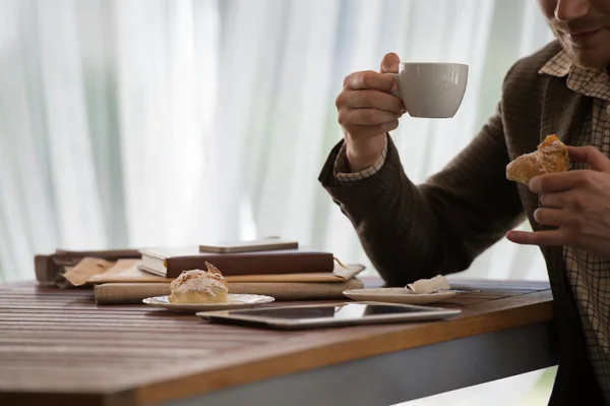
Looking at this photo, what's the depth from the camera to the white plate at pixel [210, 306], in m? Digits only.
1.48
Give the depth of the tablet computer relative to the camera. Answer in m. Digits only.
1.39
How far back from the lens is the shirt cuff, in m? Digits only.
1.77
